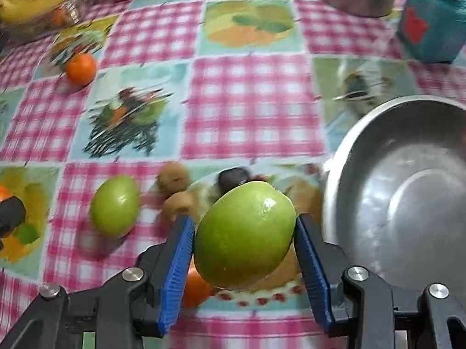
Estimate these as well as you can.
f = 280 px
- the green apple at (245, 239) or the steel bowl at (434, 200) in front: green apple
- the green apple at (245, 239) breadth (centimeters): 4.8
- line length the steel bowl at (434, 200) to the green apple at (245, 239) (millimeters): 197
